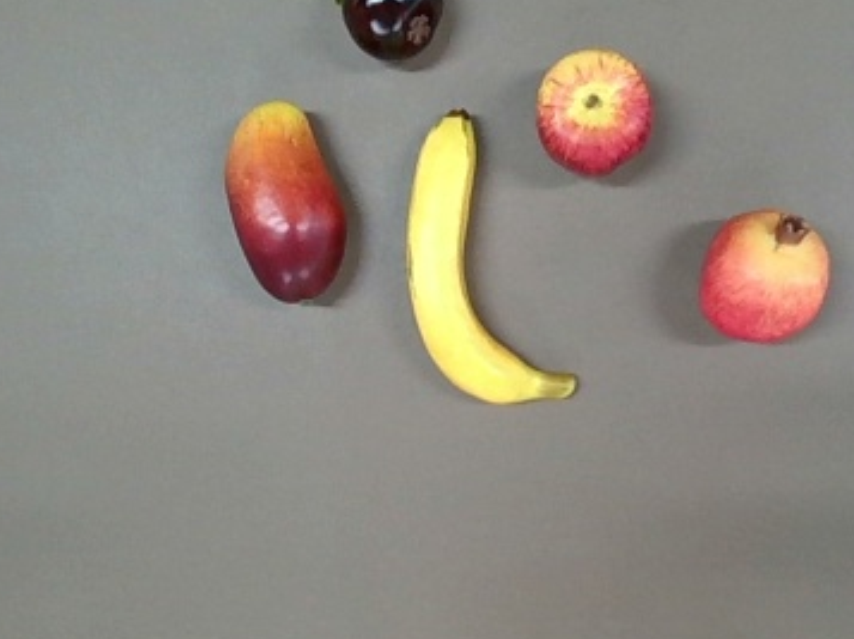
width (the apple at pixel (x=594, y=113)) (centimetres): 6.6
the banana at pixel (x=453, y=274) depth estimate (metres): 0.573
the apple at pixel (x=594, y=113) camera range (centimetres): 52.9
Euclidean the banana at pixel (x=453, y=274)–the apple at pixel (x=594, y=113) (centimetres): 12.8
